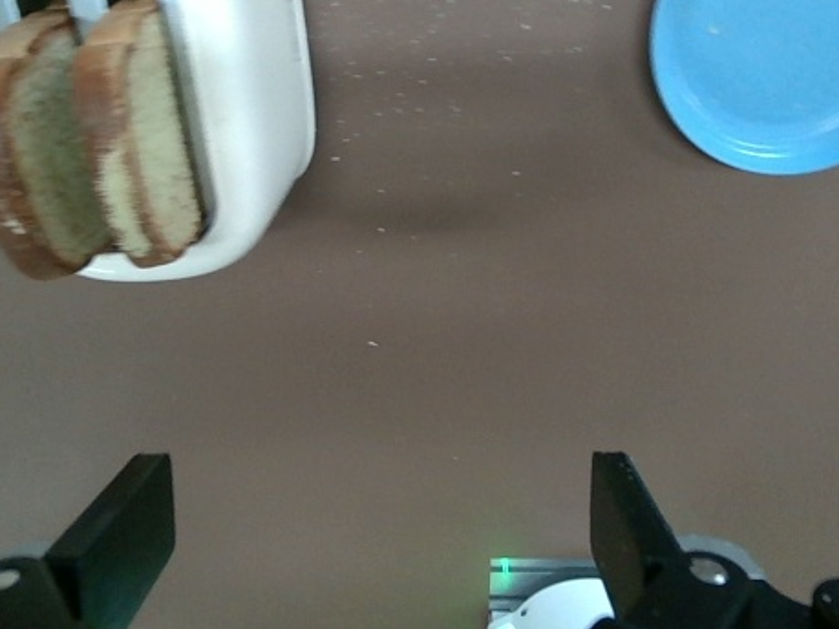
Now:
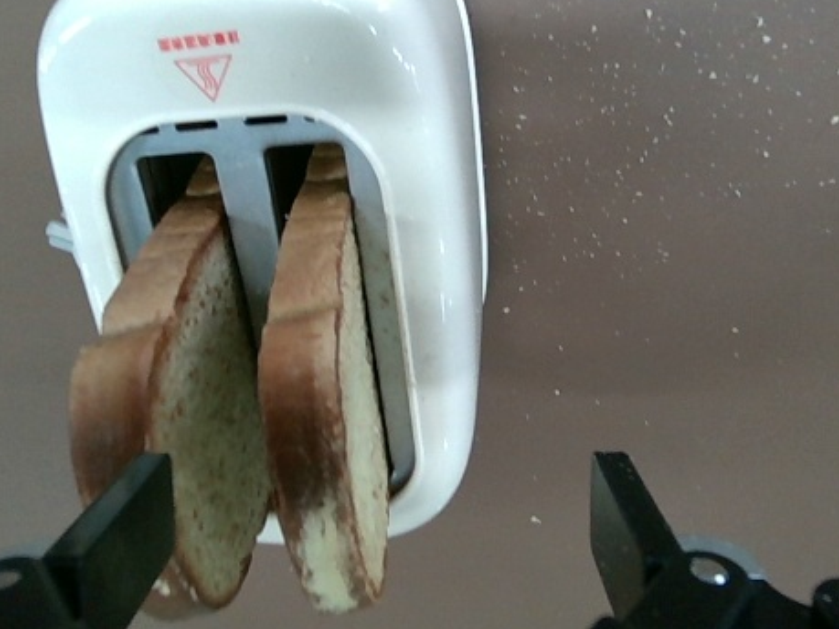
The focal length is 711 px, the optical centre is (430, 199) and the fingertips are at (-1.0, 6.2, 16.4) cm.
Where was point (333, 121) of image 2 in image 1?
out of view
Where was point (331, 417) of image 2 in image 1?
[116, 93]
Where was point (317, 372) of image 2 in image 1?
[108, 67]
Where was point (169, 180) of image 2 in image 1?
out of view
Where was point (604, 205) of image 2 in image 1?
[405, 69]
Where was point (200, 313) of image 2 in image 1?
[50, 70]
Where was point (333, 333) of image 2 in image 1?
[122, 53]
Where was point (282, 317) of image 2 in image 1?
[92, 45]
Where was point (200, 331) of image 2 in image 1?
[49, 80]
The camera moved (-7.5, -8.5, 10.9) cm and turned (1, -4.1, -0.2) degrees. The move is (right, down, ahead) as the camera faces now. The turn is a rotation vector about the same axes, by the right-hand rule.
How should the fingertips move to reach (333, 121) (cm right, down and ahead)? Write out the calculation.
Match in image 1: out of view, so can't triangulate
Depth by eye ≈ 20.8 cm
Right of the camera = (x - centre x) × depth / focal length = (333 - 430) × 20.8 / 711 = -2.8 cm
Down from the camera = (y - centre y) × depth / focal length = (121 - 199) × 20.8 / 711 = -2.3 cm
From the fingertips = (right, down, depth) - fingertips = (-2.8, -2.3, 20.8) - (-1.0, 6.2, 16.4) = (-1.8, -8.5, 4.4) cm
Would the fingertips close on that exact spot? no
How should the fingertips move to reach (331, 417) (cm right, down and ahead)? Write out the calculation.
Match in image 1: (116, 93)
Lens distortion: small
With the camera's turn undone = (116, 93) rotated by (-1, 4.1, 0.2) degrees = (176, 107)
Shift in y = 107 - 417 = -310 px
Pixels from centre = 107 - 199 = -92 px
Depth = (focal length × move down - pixels from centre × move ahead) / shift = (711 × (-8.5) - (-92) × 10.9) / (-310) = (-6043.5 - (-1002.8)) / (-310) = -5040.7 / (-310) = 16.3 cm
Right of the camera = (x - centre x) × depth / focal length = (331 - 430) × 16.3 / 711 = -2.3 cm
Down from the camera = (y - centre y) × depth / focal length = (417 - 199) × 16.3 / 711 = 5.0 cm
From the fingertips = (right, down, depth) - fingertips = (-2.3, 5.0, 16.3) - (-1.0, 6.2, 16.4) = (-1.3, -1.2, -0.1) cm
Would the fingertips close on that exact spot? maybe
